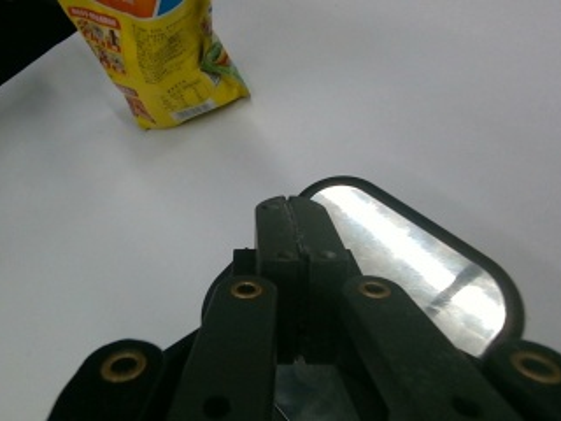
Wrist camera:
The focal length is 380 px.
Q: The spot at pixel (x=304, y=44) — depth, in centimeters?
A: About 30.2 cm
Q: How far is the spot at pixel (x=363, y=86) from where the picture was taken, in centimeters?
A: About 26.3 cm
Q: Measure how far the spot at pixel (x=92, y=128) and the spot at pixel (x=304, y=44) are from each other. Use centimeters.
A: About 19.6 cm
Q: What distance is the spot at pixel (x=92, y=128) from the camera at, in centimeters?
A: About 32.7 cm
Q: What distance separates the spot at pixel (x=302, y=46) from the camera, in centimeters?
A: About 30.2 cm
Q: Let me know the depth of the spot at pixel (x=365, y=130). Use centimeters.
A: About 24.5 cm
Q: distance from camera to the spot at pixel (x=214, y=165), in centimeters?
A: About 26.6 cm
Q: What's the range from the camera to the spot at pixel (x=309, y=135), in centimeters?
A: About 25.5 cm
